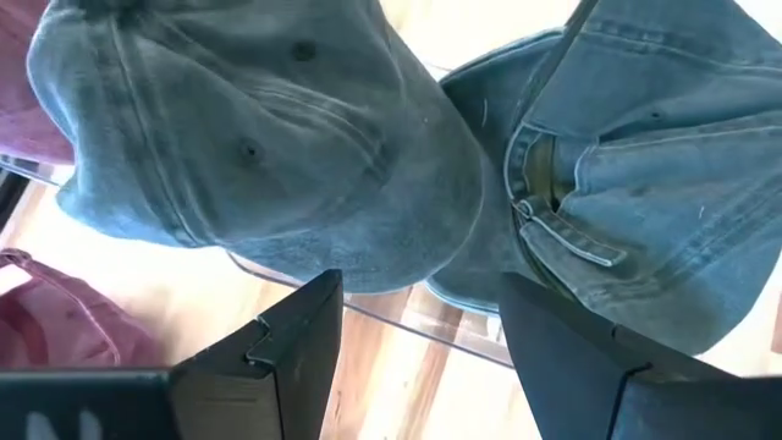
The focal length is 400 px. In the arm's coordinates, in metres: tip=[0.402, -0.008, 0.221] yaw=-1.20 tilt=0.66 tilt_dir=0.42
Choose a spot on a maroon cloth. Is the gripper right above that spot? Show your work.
Maroon cloth: pixel (33, 141)
Going straight down, the gripper lands at: (419, 330)
Offset right in the picture: about -0.302 m
Offset up in the picture: about 0.143 m
Picture right, in the arm's axes = (cos(yaw), sin(yaw)) = (cos(-1.20), sin(-1.20)) = (0.362, -0.932)
Picture up, in the arm's axes = (-sin(yaw), cos(yaw)) = (0.932, 0.362)
Move = offset right * picture right + offset up * picture up = -0.302 * (0.362, -0.932) + 0.143 * (0.932, 0.362) = (0.024, 0.333) m
Goal = tip + move = (0.402, -0.008) + (0.024, 0.333) = (0.426, 0.325) m
Length of the move = sqrt(0.024^2 + 0.333^2) = 0.334 m
Lined up (within 0.02 m)? 0.334 >= 0.02, so no
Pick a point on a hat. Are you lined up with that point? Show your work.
Hat: pixel (257, 116)
Going straight down, the gripper lands at: (419, 330)
Offset right in the picture: about -0.059 m
Offset up in the picture: about 0.065 m
Picture right, in the arm's axes = (cos(yaw), sin(yaw)) = (cos(-1.20), sin(-1.20)) = (0.362, -0.932)
Picture up, in the arm's axes = (-sin(yaw), cos(yaw)) = (0.932, 0.362)
Move = offset right * picture right + offset up * picture up = -0.059 * (0.362, -0.932) + 0.065 * (0.932, 0.362) = (0.039, 0.079) m
Goal = tip + move = (0.402, -0.008) + (0.039, 0.079) = (0.441, 0.071) m
Length of the move = sqrt(0.039^2 + 0.079^2) = 0.088 m
Lined up (within 0.02 m)? 0.088 >= 0.02, so no
